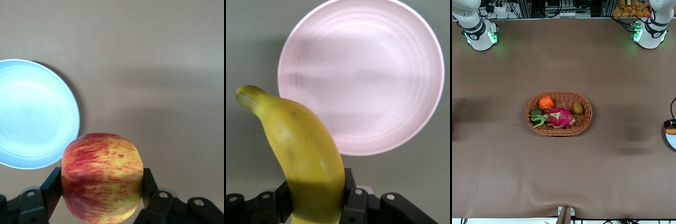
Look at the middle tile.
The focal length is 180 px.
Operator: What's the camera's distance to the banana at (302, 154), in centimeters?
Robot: roughly 11.0 cm
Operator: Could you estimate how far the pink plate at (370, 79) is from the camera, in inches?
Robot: roughly 9.1 in
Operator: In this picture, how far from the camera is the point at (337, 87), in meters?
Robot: roughly 0.239 m
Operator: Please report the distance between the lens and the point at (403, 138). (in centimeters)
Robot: roughly 24.0 cm
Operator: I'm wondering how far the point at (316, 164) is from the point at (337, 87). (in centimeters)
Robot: roughly 14.5 cm
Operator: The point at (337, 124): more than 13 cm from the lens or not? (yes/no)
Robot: yes
